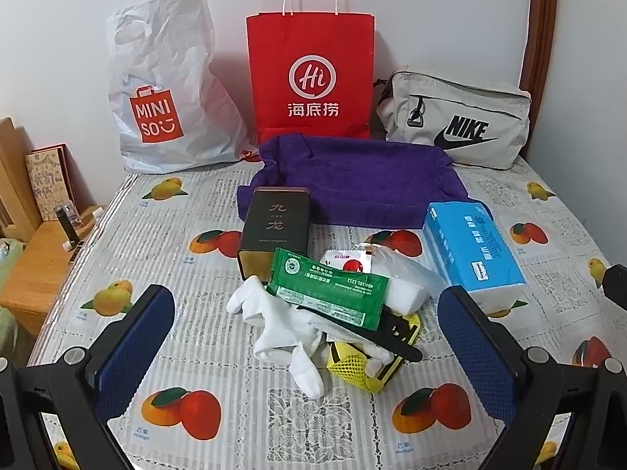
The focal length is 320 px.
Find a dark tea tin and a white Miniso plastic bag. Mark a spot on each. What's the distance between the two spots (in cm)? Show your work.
Dark tea tin: at (274, 229), depth ≈ 36.6 cm
White Miniso plastic bag: at (169, 88), depth ≈ 45.3 cm
Gap in the image plane ≈ 28.2 cm
Depth gap = 45.3 - 36.6 = 8.7 cm
Straight-line distance = √(gap in the image plane² + depth gap²) = √(28.2² + 8.7²) = 29.5 cm
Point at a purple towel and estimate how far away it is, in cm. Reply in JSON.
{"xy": [359, 180], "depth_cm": 55.0}
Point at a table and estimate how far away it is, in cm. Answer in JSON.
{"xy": [261, 421], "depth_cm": 23.9}
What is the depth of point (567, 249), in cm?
40.0
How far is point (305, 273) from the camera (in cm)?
32.4
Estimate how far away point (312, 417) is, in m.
0.243
